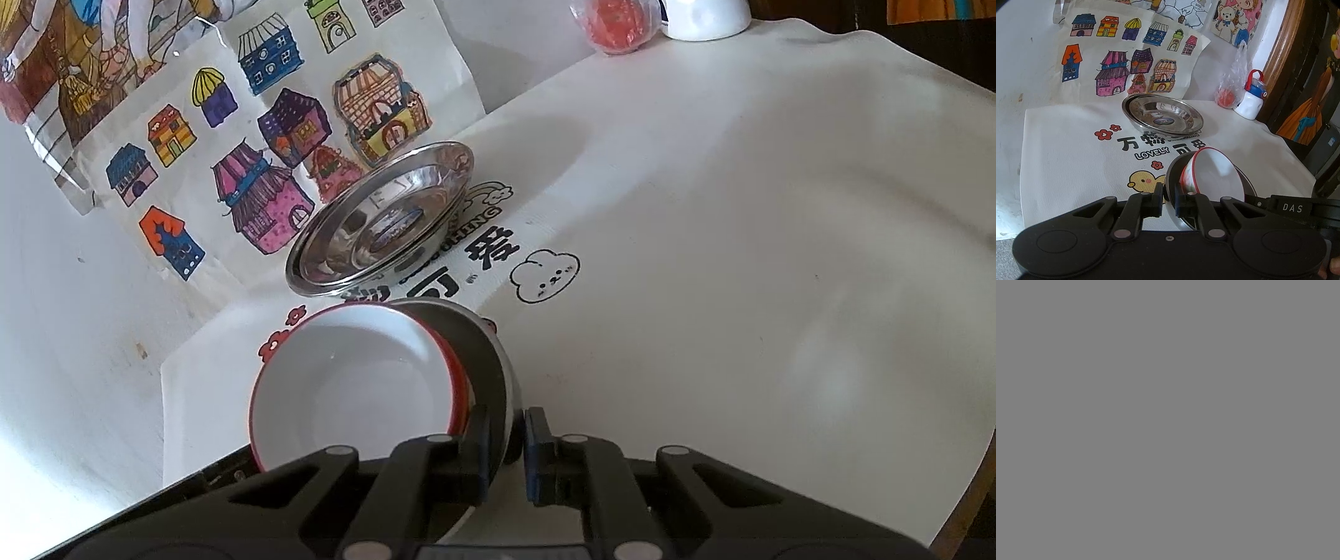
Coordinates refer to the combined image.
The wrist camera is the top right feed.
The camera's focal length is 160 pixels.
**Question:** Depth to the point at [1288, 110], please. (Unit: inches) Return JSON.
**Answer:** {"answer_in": 28.6}

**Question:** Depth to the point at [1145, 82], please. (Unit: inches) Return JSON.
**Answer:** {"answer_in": 14.8}

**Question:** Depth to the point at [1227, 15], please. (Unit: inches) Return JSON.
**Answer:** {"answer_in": 13.6}

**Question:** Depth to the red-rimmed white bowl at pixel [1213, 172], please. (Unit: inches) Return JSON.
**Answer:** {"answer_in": 7.4}

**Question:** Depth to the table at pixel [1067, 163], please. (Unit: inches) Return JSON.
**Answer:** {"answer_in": 7.4}

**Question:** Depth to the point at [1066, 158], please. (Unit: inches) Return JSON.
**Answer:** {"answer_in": 7.7}

